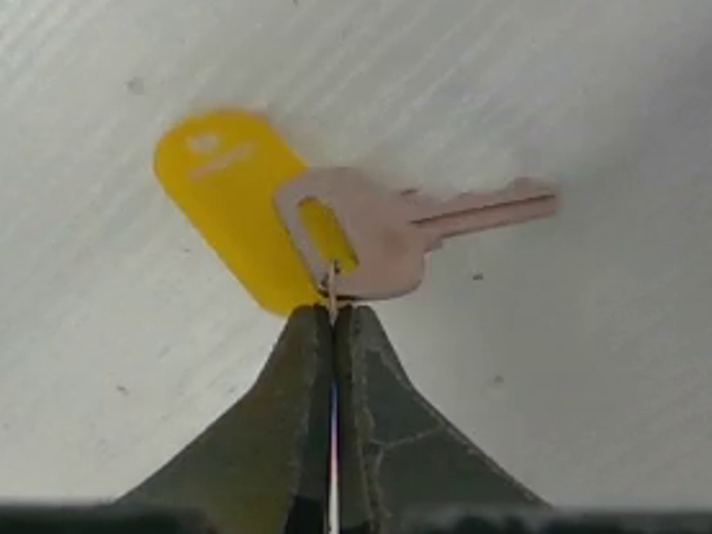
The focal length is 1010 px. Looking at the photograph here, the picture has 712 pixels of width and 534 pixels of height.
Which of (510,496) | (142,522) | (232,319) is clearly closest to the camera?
(142,522)

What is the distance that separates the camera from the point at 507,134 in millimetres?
175

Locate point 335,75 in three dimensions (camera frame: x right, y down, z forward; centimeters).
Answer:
(-0.4, -3.3, 17.4)

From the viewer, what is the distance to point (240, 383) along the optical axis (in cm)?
19.3

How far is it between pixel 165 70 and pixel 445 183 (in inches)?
2.10

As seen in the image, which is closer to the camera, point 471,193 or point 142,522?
point 142,522

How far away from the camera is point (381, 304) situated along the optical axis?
186mm

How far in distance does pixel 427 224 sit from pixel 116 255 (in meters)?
0.06

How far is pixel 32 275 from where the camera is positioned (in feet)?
0.62

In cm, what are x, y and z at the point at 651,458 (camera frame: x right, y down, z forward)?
(5.6, 3.6, 19.2)

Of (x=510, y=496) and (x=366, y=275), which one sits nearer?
(x=510, y=496)

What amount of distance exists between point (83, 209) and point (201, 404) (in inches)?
1.72

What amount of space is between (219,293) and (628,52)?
85mm

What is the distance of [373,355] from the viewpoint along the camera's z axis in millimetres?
120

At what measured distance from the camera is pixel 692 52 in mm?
168

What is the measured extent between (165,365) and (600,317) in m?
0.08

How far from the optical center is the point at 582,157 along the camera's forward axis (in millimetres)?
175

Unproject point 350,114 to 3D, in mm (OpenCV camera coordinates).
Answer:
(-1, -27, 176)

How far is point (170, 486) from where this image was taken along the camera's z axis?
0.08 metres

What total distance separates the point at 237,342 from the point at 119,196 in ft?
0.12

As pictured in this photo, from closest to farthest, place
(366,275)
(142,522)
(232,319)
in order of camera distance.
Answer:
(142,522) → (366,275) → (232,319)

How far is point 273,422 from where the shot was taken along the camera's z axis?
0.10 meters

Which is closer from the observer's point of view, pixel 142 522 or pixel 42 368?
pixel 142 522
